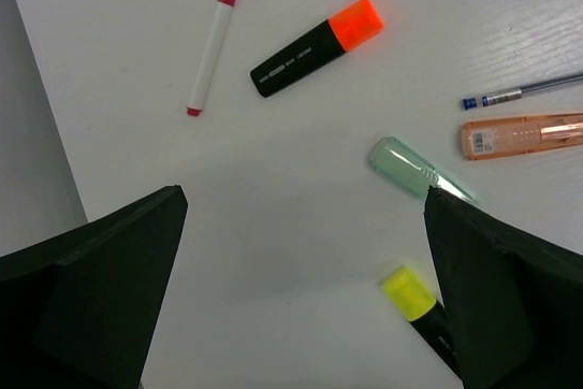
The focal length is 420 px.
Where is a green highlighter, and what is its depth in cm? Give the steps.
Location: (393, 159)
Edges: (412, 194), (432, 164)
Apparent span = √((432 − 412)² + (194 − 164)²) = 36 px
True span ≈ 2.5 cm
Depth = focal length × true span ÷ apparent span = 420 × 2.5 ÷ 36 = 29.2 cm
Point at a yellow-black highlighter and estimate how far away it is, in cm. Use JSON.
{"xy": [419, 306], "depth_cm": 30.4}
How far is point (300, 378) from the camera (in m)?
0.35
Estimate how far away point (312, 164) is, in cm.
32.7
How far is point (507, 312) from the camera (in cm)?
8.4
